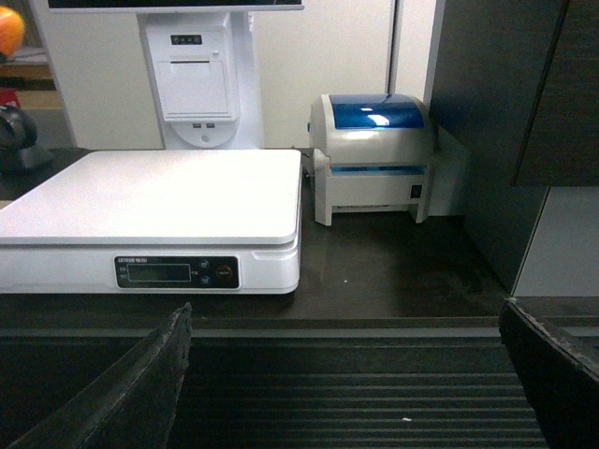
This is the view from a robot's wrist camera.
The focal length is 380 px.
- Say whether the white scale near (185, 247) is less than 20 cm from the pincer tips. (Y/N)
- N
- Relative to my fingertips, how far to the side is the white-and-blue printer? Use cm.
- 7.3 cm right
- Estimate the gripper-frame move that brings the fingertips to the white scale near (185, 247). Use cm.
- 13.5 cm left, then 13.5 cm down, then 24.6 cm forward
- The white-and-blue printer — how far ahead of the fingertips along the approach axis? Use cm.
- 42.8 cm
